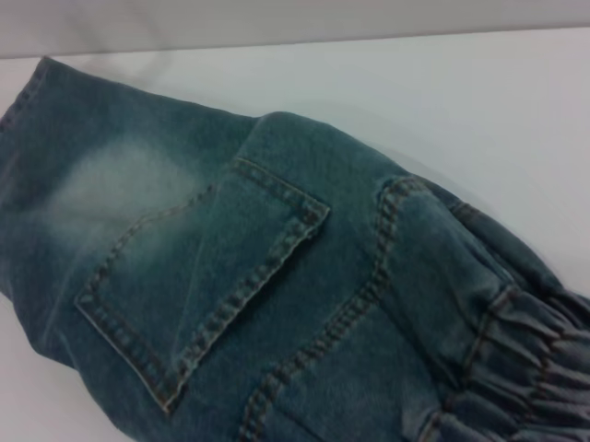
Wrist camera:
Question: How far is pixel (x=456, y=31) from me, looking through this camera in millimeters? Reply in plain English.
Answer: Pixel (x=456, y=31) sits about 336 mm away.

Question: Give the range difference of pixel (x=253, y=116) relative to pixel (x=328, y=162). I need it in millimeters. Reply in plain English.
Answer: It's 78 mm deeper.

Question: Check which of pixel (x=505, y=198) and pixel (x=260, y=94) is farther from the camera. Reply in plain English.
Answer: Pixel (x=260, y=94) is the farther one.

